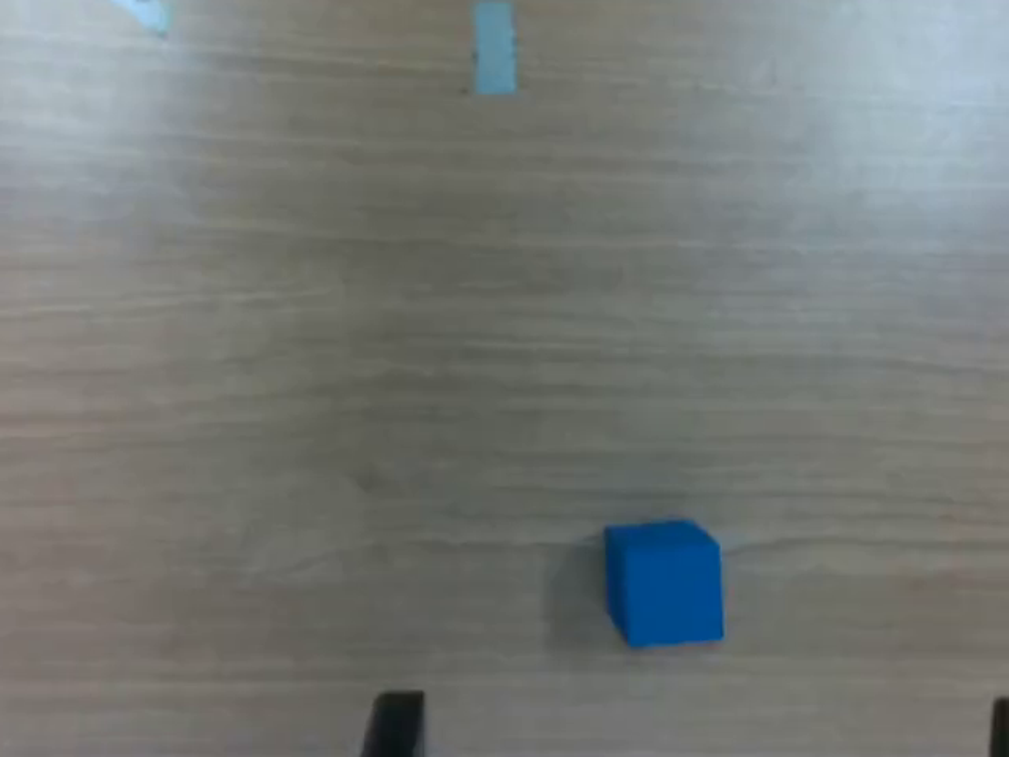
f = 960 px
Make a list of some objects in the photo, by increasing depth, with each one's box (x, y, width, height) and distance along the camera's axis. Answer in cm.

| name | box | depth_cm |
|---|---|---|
| blue cube | [605, 520, 119, 127] | 24.8 |
| light blue tape strip | [473, 2, 44, 93] | 25.7 |

